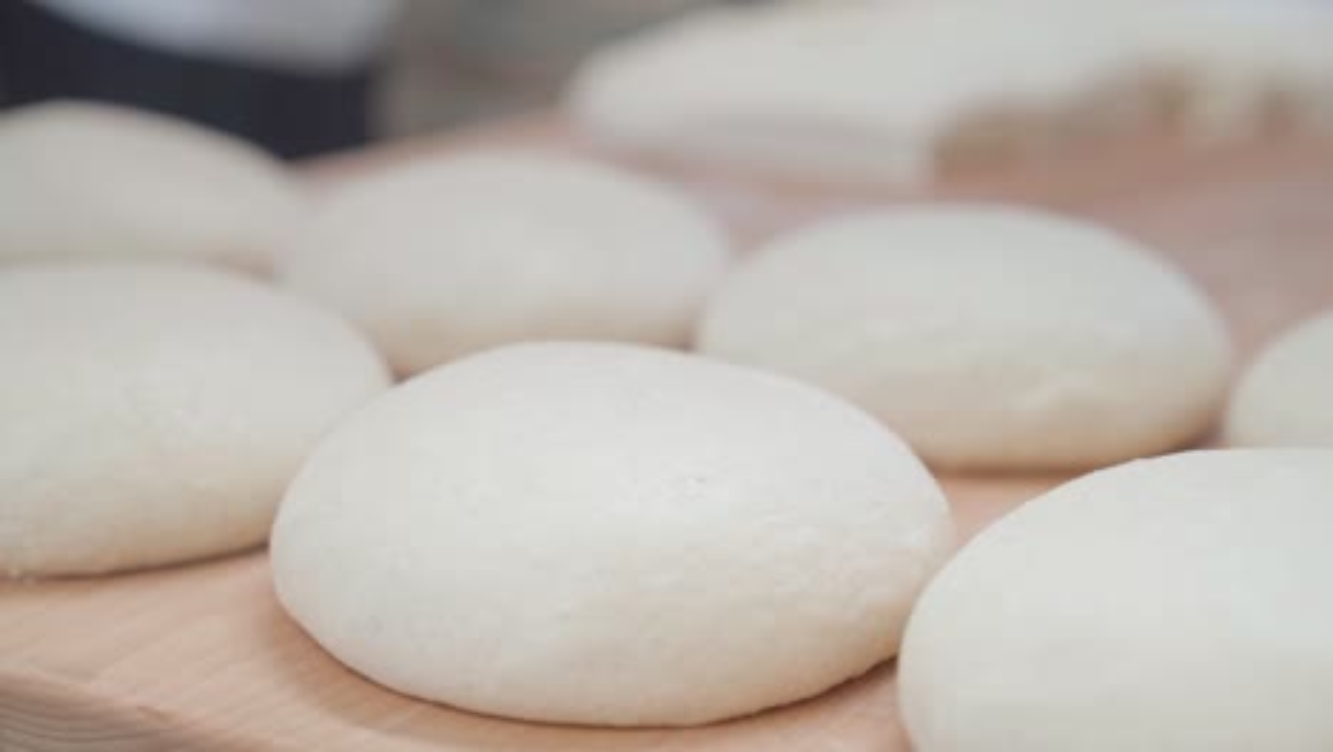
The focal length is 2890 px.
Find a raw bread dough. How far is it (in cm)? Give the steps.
Position in the image: (608, 539)
Edge pixels: (277, 534), (949, 539)
Span in the image = sqrt((949 - 277)^2 + (539 - 534)^2) = 672 px
Real span: about 18.0 cm
Distance = focal length * real span / span in the image = 2890 * 18.0 / 672 = 77.4 cm
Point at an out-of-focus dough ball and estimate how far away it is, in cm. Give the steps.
Position in the image: (986, 331)
Edge pixels: (719, 291), (1226, 371)
Span in the image = sqrt((1226 - 719)^2 + (371 - 291)^2) = 513 px
Real span: about 16.5 cm
Distance = focal length * real span / span in the image = 2890 * 16.5 / 513 = 93.0 cm
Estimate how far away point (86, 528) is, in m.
0.834
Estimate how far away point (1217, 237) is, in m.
1.179
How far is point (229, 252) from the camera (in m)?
1.072
